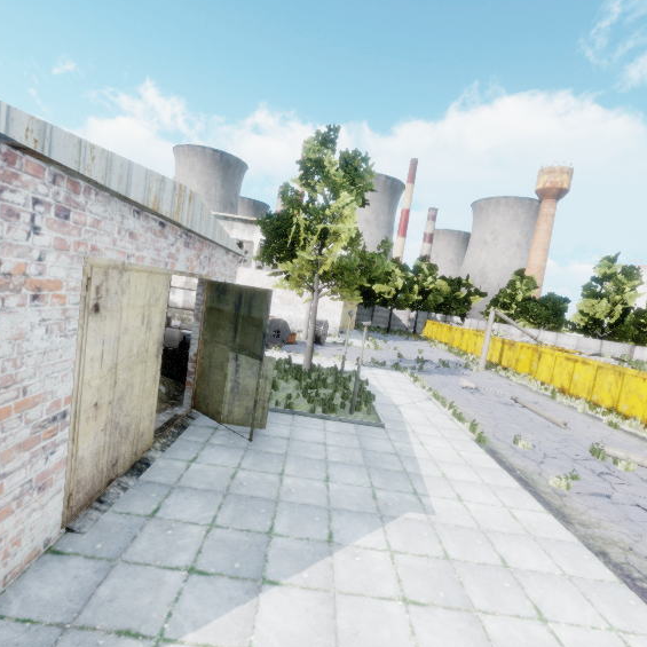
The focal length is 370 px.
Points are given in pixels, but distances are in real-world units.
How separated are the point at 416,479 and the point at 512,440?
586cm

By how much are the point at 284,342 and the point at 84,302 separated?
19.5 m

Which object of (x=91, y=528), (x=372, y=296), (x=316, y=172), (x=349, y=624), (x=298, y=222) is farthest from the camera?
(x=372, y=296)

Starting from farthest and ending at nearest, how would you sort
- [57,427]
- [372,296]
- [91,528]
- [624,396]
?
[372,296]
[624,396]
[91,528]
[57,427]

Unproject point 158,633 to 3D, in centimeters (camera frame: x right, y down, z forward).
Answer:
(-186, 350, 402)

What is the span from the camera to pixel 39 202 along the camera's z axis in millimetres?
4019

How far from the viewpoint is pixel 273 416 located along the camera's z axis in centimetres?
1155

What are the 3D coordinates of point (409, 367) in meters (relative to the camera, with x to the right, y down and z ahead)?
(5.83, 2.99, 24.94)

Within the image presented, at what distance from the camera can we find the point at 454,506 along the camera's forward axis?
7779mm

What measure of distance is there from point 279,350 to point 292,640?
19.8m

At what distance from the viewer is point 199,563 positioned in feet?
16.8

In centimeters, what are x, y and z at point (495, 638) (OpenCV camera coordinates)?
(222, 407, 468)

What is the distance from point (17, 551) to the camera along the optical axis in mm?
4388

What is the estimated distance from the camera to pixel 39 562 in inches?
185

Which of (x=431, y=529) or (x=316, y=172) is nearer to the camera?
(x=431, y=529)

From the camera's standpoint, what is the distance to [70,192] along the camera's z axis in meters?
4.48

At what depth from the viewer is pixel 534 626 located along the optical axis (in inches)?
196

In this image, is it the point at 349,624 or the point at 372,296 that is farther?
the point at 372,296

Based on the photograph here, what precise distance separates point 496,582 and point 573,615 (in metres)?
1.01

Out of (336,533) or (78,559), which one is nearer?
(78,559)

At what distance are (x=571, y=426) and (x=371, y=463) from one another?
11731 mm

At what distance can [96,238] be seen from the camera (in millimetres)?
5117

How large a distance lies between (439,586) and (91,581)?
15.8ft
